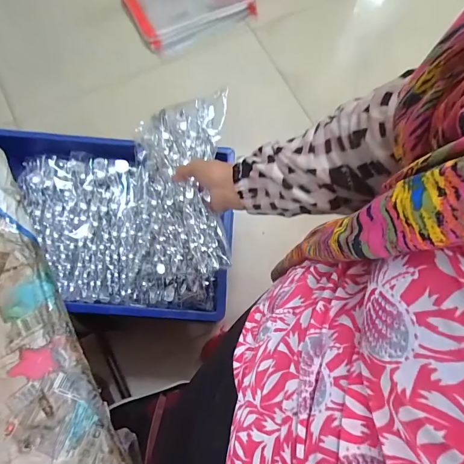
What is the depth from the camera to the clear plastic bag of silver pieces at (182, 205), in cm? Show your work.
Edges: (181, 103), (183, 277)
Physical size across the view ≈ 29.5 cm
Apparent size = √((183 − 181)² + (277 − 103)²) = 174 px
Focal length ≈ 340 px
Depth = focal length × physical size ÷ apparent size = 340 × 29.5 ÷ 174 = 57.6 cm
